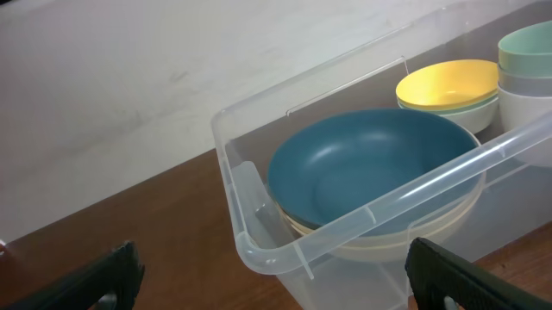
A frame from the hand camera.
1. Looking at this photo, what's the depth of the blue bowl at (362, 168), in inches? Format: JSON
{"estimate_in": 13.5}
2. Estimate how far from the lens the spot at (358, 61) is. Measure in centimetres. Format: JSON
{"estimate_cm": 39.5}
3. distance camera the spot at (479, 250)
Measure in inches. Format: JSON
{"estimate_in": 9.6}
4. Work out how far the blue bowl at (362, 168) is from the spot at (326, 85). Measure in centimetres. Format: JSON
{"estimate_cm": 13.2}
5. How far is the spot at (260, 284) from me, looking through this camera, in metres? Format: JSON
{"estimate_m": 0.293}
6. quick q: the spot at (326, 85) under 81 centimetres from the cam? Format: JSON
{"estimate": true}
